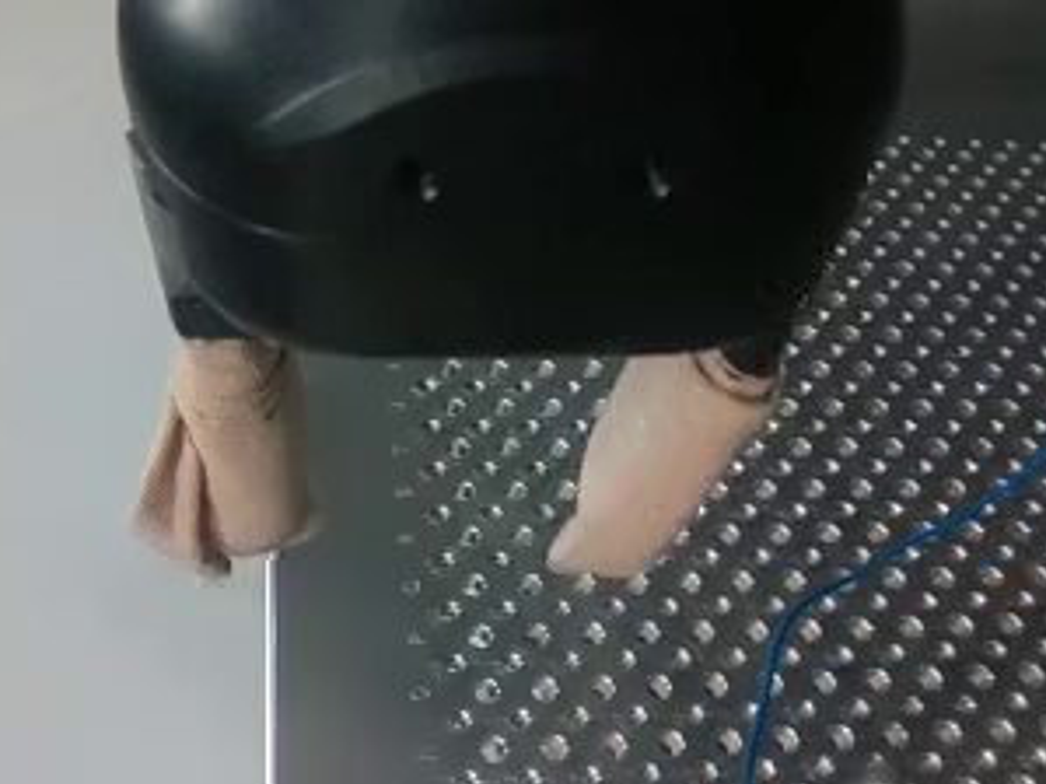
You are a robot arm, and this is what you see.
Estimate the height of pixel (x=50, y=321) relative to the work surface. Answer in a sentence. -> Pixel (x=50, y=321) is 0.0 cm above the work surface.
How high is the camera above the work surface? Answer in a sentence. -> The camera is 34.3 cm above the work surface.
